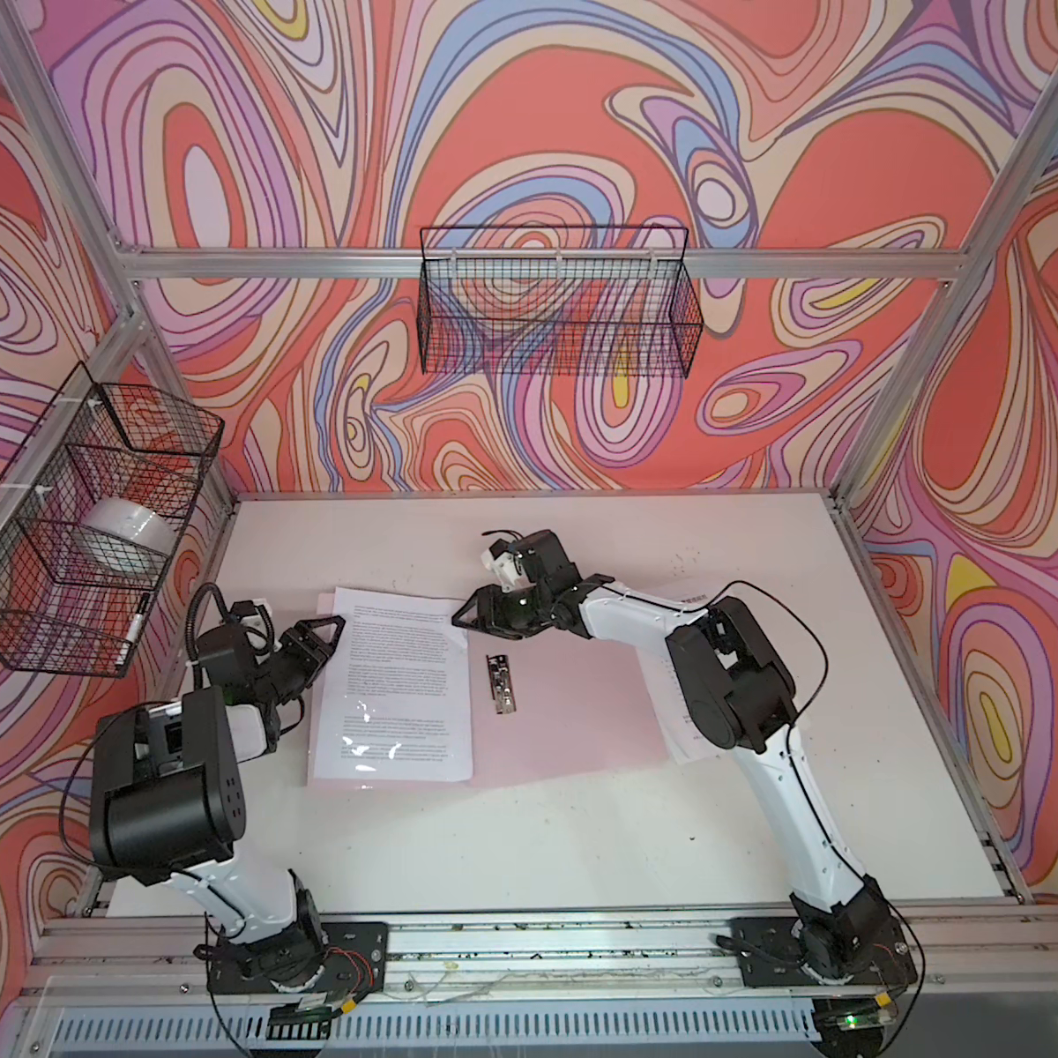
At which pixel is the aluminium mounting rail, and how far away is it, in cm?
(77, 958), 75.5 cm
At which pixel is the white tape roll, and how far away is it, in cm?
(129, 535), 74.4 cm
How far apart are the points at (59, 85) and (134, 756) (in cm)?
80.2
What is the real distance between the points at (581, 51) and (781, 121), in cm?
27.2
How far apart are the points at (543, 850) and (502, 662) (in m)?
0.275
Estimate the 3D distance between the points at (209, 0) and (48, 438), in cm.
52.9
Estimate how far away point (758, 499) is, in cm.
128.5
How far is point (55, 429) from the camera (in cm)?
77.1
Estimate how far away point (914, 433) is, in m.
1.080
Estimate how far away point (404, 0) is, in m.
0.737
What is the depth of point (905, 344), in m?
1.052
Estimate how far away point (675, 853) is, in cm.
83.1
